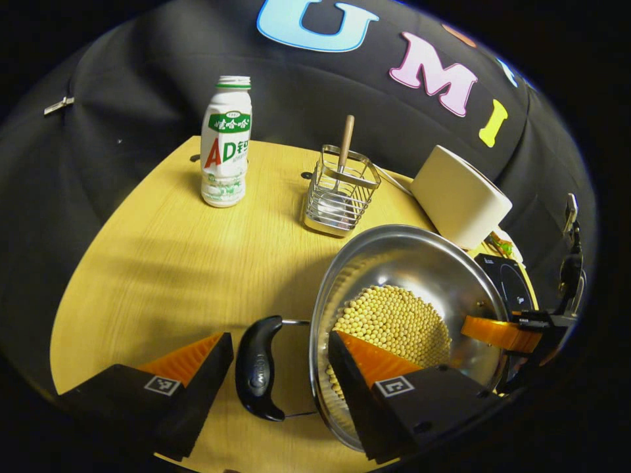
[request] Can you tell how far the spot at pixel (x=415, y=228) is from the camera? In cm, please.
[reply] 23.3cm
[request] Taking depth into account, what's the distance between the spot at pixel (x=147, y=255) and the spot at pixel (x=193, y=270)? In cm, please.
[reply] 5.7cm
[request] I'd like the distance from the camera to the spot at pixel (x=156, y=330). In cm, please.
[reply] 12.4cm
[request] What's the distance to the spot at pixel (x=147, y=255) from the camera position? In cm, please.
[reply] 16.9cm
[request] Need the farther of the spot at pixel (x=313, y=374) and the spot at pixel (x=193, y=270) from the camera.
[reply] The spot at pixel (x=193, y=270)
[request] Looking at this photo, would you say the spot at pixel (x=232, y=313) is nearer to the camera than the spot at pixel (x=196, y=136)?
[reply] Yes
[request] What distance separates the spot at pixel (x=156, y=330) from the spot at pixel (x=415, y=228)? In cm, please.
[reply] 29.1cm
